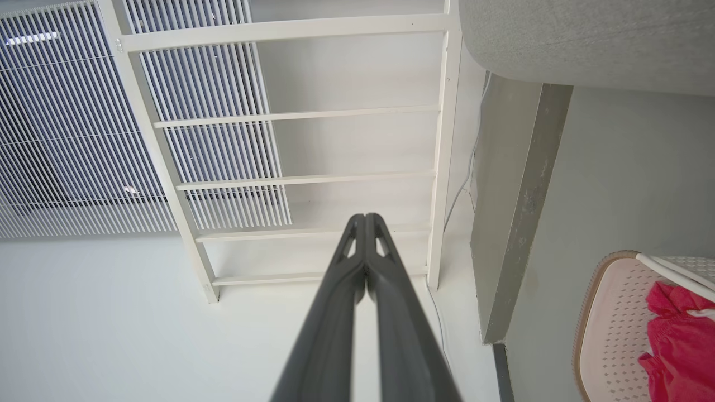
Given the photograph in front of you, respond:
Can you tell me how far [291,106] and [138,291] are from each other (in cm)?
84.7

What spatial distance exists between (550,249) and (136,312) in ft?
4.247

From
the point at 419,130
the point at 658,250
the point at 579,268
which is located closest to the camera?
the point at 658,250

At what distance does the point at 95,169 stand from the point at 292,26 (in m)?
0.830

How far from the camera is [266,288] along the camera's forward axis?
963mm

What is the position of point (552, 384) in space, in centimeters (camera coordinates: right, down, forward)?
(49.9, 47.3, 68.0)

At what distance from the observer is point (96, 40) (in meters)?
0.687

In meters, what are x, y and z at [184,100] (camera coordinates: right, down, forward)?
(-0.477, -0.274, 0.741)

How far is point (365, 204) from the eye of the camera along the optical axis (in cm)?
99.3

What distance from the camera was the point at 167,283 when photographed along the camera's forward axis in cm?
96.0

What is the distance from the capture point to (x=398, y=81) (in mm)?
804

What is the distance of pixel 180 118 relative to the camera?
75.9 cm

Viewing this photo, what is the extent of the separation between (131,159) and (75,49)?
1.071ft

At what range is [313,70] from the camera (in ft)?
2.602

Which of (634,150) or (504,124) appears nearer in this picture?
(634,150)

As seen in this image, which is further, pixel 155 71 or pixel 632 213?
pixel 155 71

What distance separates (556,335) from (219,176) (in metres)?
1.017

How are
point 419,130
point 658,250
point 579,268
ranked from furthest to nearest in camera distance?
point 419,130 → point 579,268 → point 658,250

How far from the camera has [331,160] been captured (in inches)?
35.59

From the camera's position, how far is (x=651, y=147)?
1.314 feet

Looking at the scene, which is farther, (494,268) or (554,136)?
(494,268)

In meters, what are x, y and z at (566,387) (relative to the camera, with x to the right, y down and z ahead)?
(0.498, 0.447, 0.629)

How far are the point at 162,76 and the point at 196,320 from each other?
2.540 ft
